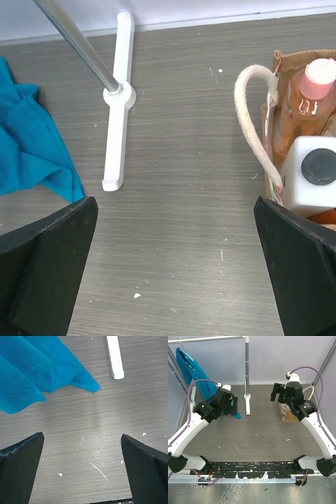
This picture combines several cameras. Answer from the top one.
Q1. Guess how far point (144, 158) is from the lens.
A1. 502 mm

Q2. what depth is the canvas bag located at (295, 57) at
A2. 321 mm

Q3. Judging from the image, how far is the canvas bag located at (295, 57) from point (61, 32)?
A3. 296 mm

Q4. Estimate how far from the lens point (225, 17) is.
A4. 535 mm

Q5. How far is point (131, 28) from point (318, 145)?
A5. 446 mm

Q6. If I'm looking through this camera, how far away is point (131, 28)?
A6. 560 mm

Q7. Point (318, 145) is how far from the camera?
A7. 277 mm

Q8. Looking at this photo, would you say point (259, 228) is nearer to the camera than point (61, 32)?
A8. Yes

